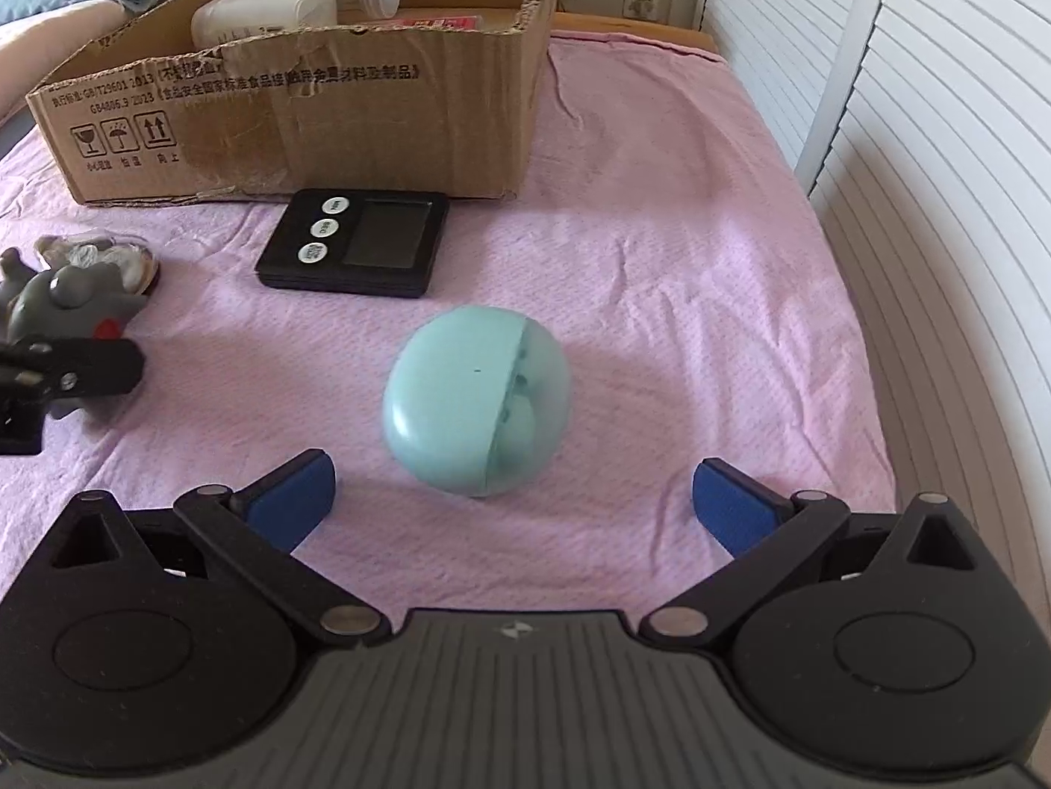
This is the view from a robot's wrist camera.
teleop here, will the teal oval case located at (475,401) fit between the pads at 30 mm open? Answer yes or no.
No
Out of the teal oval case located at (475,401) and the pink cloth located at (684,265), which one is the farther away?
pink cloth
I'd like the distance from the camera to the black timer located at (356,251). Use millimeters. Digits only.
199
